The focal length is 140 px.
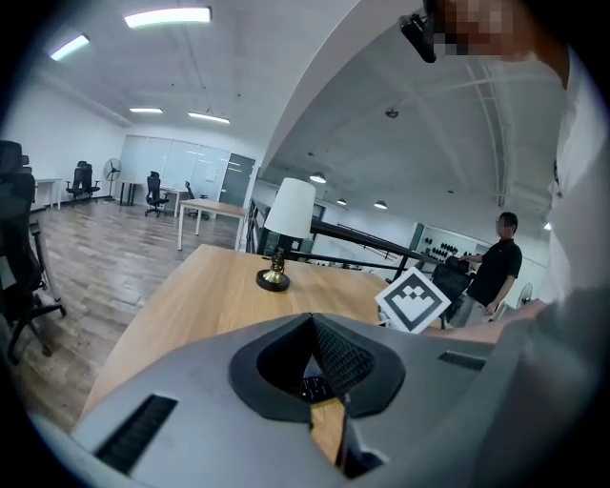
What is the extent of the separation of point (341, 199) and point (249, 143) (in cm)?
500.8

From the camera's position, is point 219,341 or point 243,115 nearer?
point 219,341

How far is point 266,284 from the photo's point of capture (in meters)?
0.478

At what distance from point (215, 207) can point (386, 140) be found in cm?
377.9

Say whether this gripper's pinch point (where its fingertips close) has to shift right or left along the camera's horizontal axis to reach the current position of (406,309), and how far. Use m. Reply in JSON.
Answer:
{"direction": "right", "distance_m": 0.107}

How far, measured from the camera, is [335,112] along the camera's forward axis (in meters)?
2.430

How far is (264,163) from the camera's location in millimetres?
3814

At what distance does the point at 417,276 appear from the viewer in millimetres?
151

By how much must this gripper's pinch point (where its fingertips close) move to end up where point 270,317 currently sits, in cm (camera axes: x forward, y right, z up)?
(24.8, -10.9, -14.8)

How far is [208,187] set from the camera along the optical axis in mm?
3845

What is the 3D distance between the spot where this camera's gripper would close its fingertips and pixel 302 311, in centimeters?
35.7

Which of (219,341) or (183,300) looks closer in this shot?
(219,341)

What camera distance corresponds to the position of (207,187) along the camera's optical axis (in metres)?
3.826

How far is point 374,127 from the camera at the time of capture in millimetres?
2458

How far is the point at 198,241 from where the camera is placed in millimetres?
2382

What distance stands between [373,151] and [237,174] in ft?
13.547

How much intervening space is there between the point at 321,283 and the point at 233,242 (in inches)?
114.52

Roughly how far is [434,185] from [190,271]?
17.380 ft

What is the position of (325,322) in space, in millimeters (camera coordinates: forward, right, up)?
(93, 13, -55)

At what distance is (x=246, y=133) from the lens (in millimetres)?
3700

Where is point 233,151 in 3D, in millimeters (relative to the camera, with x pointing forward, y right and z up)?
(3842, -2343, 2959)

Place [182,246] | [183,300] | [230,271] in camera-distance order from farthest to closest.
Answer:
[182,246], [230,271], [183,300]

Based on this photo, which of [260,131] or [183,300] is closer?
[183,300]

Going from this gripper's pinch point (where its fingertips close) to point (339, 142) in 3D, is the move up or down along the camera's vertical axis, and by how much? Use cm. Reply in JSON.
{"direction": "up", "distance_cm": 286.6}

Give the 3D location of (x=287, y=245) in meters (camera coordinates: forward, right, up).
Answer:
(0.867, -0.122, -0.011)

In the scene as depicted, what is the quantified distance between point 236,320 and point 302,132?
15.008 ft

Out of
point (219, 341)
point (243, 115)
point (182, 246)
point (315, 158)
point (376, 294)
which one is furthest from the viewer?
point (315, 158)
